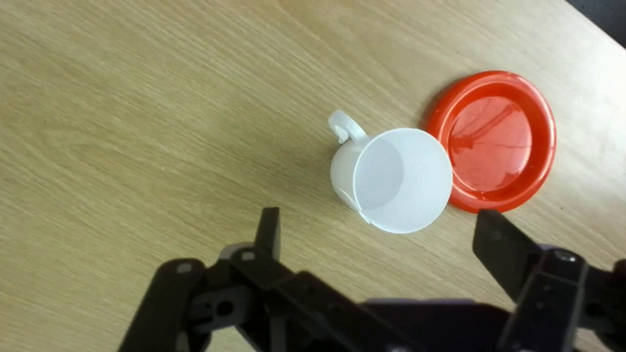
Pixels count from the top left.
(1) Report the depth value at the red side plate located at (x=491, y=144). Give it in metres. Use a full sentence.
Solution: Measured from the camera, the red side plate located at (x=491, y=144) is 0.337 metres away.
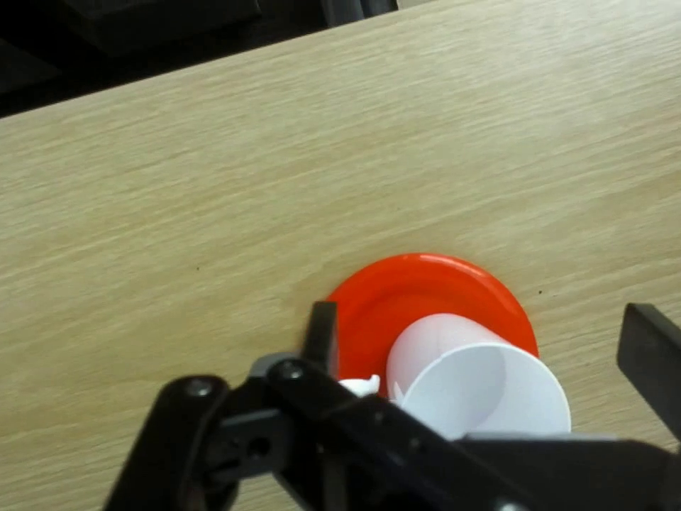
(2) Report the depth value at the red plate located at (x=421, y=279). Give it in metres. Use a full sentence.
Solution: Measured from the camera, the red plate located at (x=421, y=279) is 0.283 metres away.
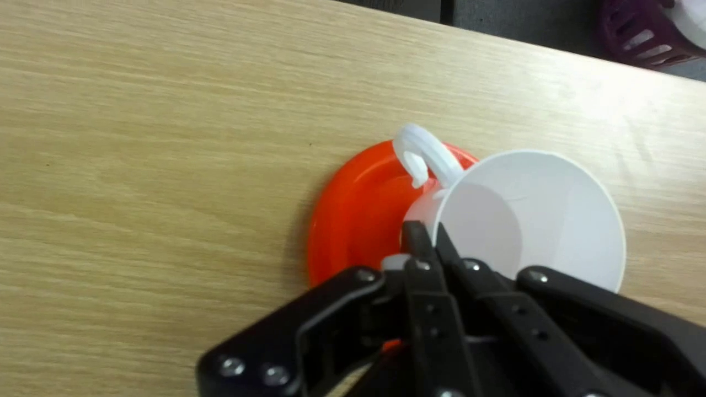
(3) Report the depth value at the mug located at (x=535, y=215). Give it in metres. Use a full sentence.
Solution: Measured from the camera, the mug located at (x=535, y=215) is 0.199 metres away.
